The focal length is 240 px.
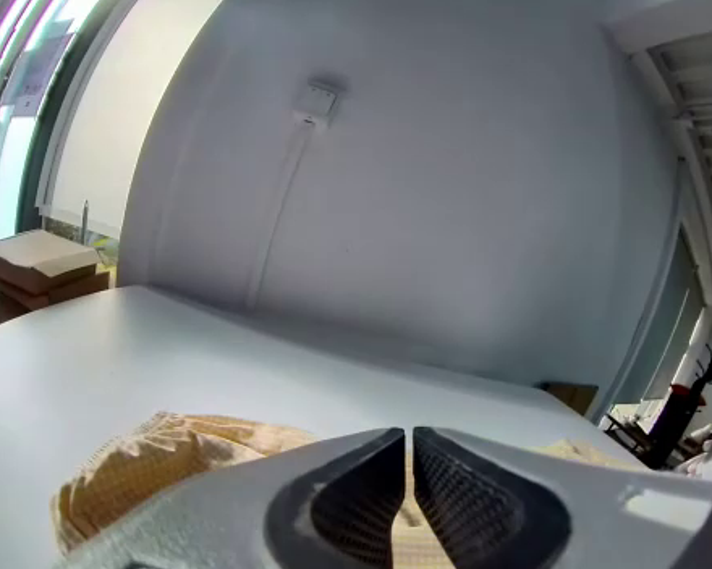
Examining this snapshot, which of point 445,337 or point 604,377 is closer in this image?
point 445,337

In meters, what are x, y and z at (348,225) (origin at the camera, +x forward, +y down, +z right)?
(0.581, -0.139, -0.019)

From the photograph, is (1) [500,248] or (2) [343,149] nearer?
(2) [343,149]

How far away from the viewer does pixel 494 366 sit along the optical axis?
71.2 centimetres

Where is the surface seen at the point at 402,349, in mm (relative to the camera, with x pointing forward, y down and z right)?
(651, 182, 125)

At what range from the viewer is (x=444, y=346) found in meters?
0.668

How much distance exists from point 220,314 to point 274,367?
8.75 inches

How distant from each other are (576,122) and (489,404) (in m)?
1.011

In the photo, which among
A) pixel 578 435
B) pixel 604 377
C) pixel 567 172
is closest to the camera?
pixel 578 435

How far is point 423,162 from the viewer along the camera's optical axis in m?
0.571

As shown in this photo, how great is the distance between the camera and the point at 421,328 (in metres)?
0.649

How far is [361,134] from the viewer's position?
546 millimetres

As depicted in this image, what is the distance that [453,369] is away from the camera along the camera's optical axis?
68.8 cm

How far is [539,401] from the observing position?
488mm

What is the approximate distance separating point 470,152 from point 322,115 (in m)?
0.382

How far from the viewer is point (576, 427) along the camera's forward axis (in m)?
0.366

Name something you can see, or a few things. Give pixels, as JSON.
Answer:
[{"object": "pants", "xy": [152, 451]}]

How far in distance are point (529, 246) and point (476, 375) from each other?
0.467 meters
